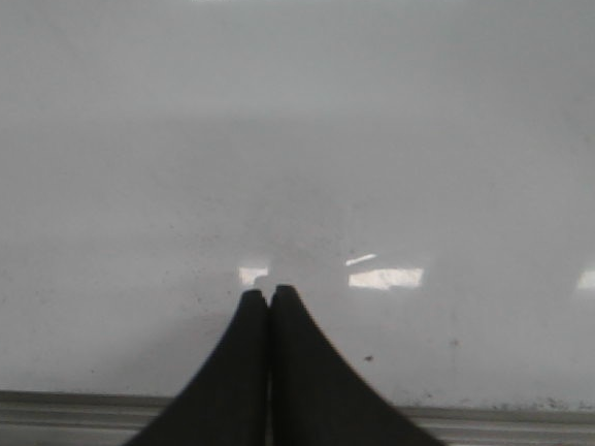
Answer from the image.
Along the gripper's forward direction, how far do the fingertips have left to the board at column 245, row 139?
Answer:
That'd be 1.7 inches.
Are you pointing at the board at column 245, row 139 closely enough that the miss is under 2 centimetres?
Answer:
no
